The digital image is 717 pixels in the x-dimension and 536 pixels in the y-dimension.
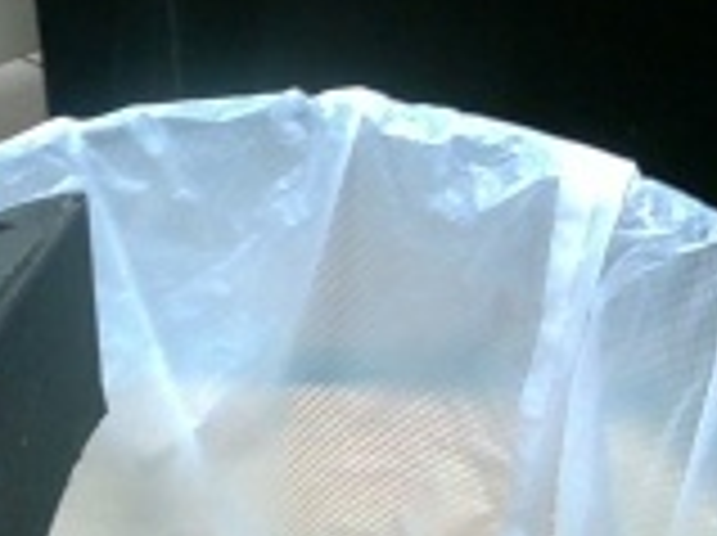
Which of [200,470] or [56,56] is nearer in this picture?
[200,470]

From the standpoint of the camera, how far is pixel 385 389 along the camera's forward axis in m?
0.315

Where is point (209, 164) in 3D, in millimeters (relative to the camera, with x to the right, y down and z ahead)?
(-43, -30, 277)

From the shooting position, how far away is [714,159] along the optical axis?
1.255m

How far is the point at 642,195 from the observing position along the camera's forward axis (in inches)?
10.18

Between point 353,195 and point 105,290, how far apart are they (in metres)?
0.075

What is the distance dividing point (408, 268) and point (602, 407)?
6.7 cm

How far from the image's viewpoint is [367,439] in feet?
1.048

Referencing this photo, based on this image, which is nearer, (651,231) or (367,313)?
(651,231)

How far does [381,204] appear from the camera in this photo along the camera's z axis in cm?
28.4

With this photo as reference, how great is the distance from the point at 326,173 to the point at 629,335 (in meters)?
0.095

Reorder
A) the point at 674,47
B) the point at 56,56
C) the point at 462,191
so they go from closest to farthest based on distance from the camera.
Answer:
the point at 462,191 → the point at 674,47 → the point at 56,56

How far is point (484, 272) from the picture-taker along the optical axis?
285mm

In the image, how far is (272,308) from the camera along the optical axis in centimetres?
29.8

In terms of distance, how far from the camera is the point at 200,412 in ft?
0.986

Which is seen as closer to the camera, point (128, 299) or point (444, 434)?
point (128, 299)

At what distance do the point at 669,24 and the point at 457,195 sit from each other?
3.431 feet

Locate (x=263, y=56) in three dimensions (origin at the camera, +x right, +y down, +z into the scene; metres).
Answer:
(-0.163, -0.363, 1.649)

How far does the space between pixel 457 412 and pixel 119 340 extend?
10.8 centimetres

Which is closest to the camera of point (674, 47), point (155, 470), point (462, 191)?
point (462, 191)

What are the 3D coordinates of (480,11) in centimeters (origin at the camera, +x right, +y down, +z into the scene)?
(17.1, -36.5, 137.3)

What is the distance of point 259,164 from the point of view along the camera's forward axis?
28.1 cm

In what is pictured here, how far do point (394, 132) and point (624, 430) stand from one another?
0.340 feet
